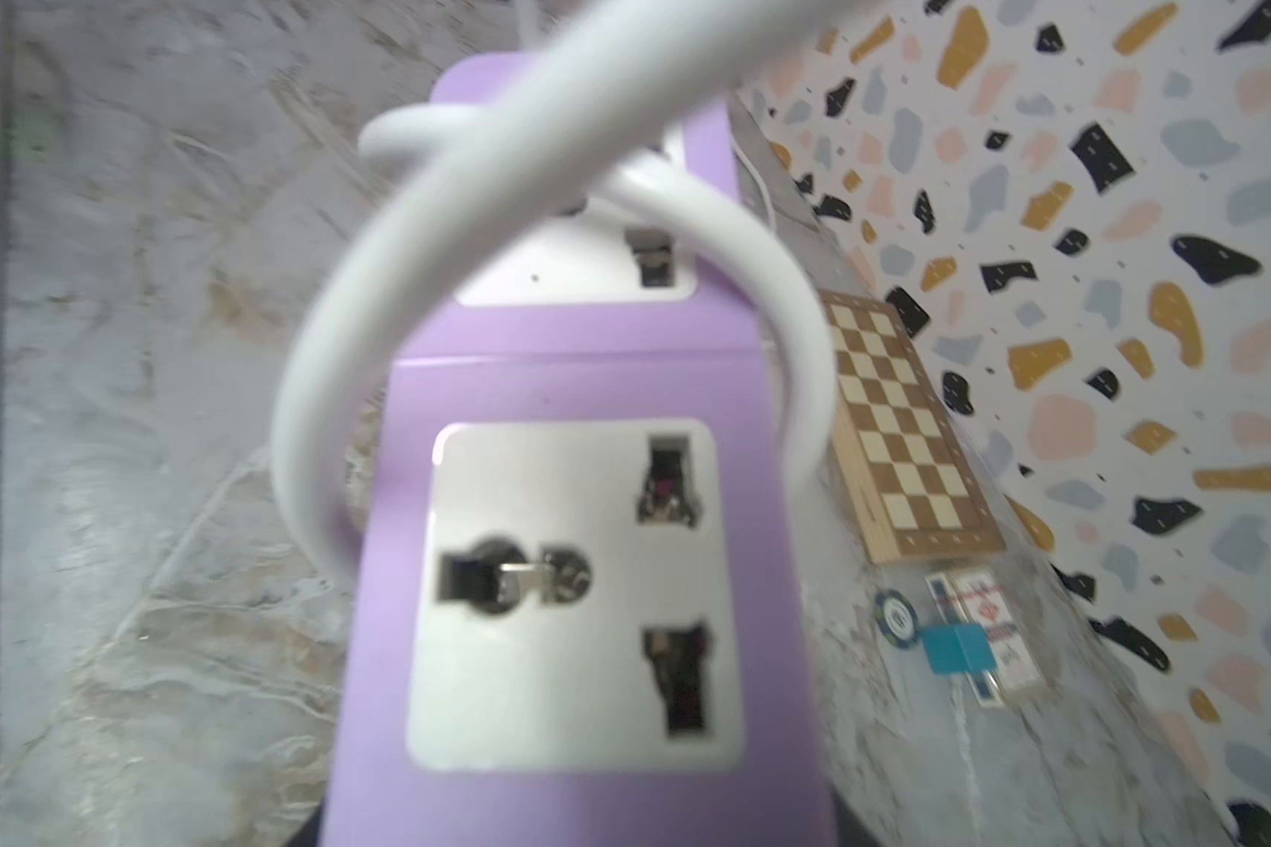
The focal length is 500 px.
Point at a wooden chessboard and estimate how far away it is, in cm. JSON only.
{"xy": [920, 506], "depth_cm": 39.8}
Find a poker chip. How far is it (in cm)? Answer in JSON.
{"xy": [896, 614], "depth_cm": 37.7}
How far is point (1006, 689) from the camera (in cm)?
35.9
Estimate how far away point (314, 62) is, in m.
0.433
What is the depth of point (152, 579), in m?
0.239
